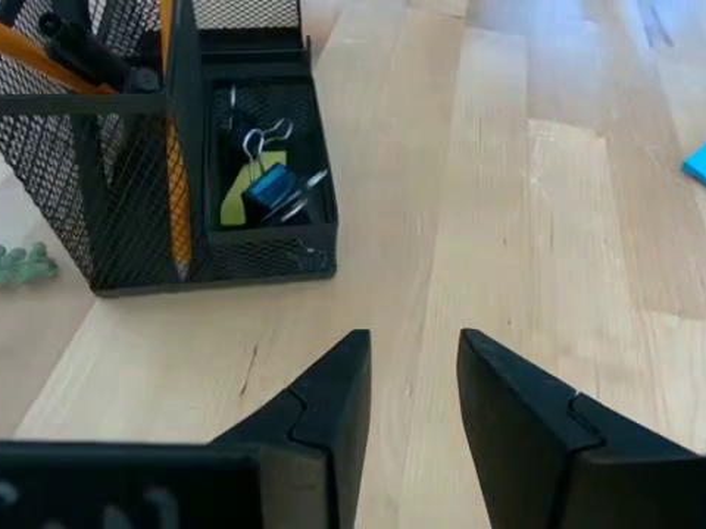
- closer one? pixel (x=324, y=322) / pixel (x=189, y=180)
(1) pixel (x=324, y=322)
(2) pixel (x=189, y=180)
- (2) pixel (x=189, y=180)
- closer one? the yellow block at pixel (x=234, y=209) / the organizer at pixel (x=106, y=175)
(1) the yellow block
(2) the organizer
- (2) the organizer
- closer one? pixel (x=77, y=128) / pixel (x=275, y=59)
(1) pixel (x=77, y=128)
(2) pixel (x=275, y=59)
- (1) pixel (x=77, y=128)
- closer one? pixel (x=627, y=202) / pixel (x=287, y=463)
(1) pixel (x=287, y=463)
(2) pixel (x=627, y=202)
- (1) pixel (x=287, y=463)
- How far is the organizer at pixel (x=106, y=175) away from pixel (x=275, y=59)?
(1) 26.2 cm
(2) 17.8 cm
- (2) 17.8 cm
